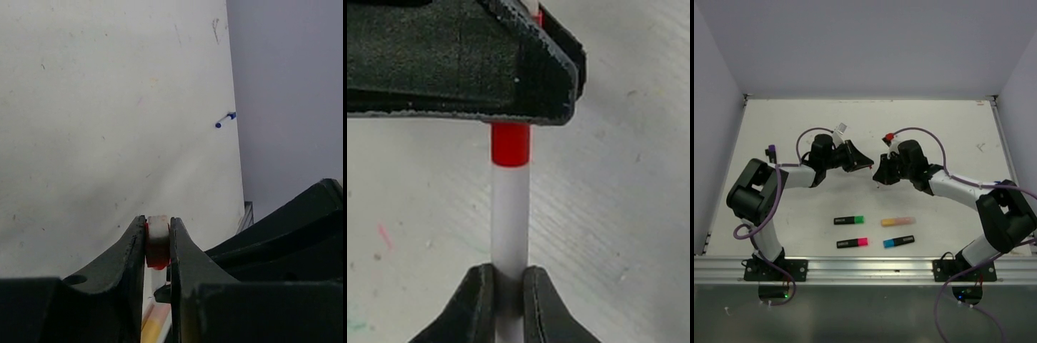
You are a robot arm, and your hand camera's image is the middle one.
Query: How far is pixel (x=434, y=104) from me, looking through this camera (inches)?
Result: Around 4.7 in.
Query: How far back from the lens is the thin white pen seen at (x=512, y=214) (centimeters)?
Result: Around 13.4 cm.
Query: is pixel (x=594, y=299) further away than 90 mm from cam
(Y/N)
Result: Y.
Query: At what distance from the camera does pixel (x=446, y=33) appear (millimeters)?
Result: Around 116 mm.
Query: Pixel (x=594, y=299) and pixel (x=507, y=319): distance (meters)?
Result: Around 0.090 m.
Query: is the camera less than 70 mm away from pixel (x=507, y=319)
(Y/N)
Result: N.
